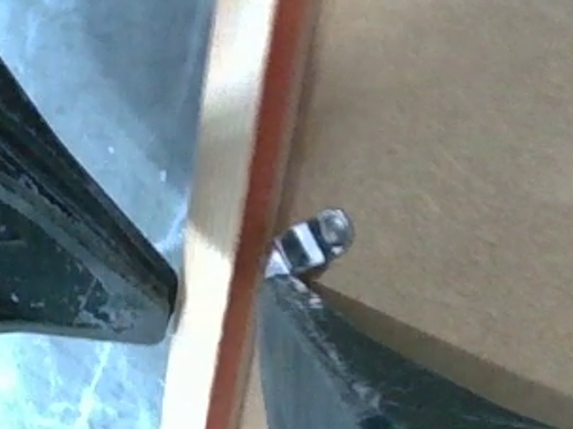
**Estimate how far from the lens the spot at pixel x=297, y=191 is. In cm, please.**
It's 15 cm away.

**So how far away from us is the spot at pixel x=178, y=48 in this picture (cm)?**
It's 18 cm away.

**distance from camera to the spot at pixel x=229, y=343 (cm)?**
The spot at pixel x=229, y=343 sits about 16 cm away.

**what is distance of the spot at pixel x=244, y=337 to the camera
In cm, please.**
The depth is 16 cm.

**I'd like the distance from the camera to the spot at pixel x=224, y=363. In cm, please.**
The depth is 17 cm.

